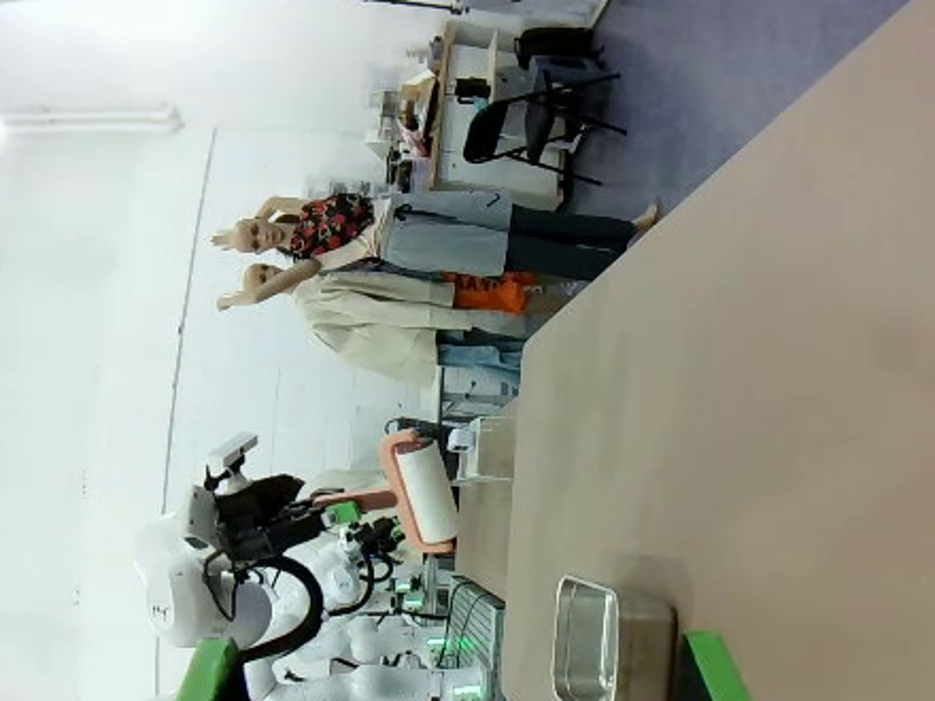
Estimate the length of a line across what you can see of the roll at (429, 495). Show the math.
Physical span ~ 10.3 cm
Edges: (414, 445), (443, 540)
Span in the image = sqrt((443 - 414)**2 + (540 - 445)**2) = 99 px
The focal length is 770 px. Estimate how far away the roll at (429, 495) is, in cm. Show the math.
Distance from the camera = focal length * physical span / span in the image = 770 * 10.3 / 99 = 80.1 cm
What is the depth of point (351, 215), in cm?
345.0
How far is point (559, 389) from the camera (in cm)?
105.3
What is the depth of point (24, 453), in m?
3.703
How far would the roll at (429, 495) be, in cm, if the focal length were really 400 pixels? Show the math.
Distance from the camera = focal length * physical span / span in the image = 400 * 10.3 / 99 = 41.6 cm
